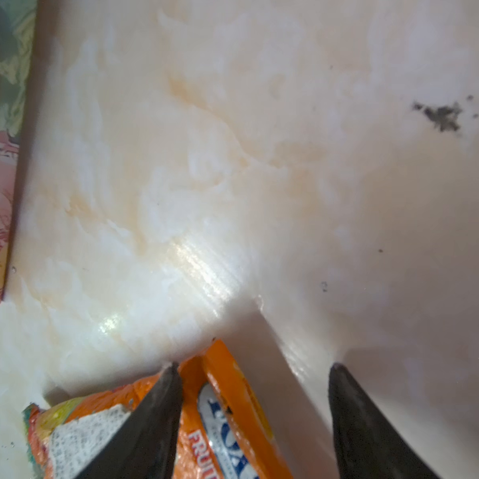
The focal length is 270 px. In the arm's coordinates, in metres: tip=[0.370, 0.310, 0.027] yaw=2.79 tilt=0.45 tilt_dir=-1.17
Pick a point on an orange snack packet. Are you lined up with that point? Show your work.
Orange snack packet: at (225, 446)
Going straight down, the gripper lands at: (249, 380)
Offset right in the image ≈ -0.005 m
Offset up in the image ≈ -0.018 m
Image right, in the arm's axes = (cos(yaw), sin(yaw)) = (cos(2.79), sin(2.79)) = (-0.939, 0.344)
Image up, in the arm's axes = (-sin(yaw), cos(yaw)) = (-0.344, -0.939)
Move = offset right · image right + offset up · image up = -0.005 · (-0.939, 0.344) + (-0.018) · (-0.344, -0.939) = (0.011, 0.015) m
Target = tip + move = (0.370, 0.310) + (0.011, 0.015) = (0.381, 0.325) m
Distance to move = √(0.011² + 0.015²) = 0.019 m
Lined up (within 0.02 m)? 0.019 < 0.02, so yes
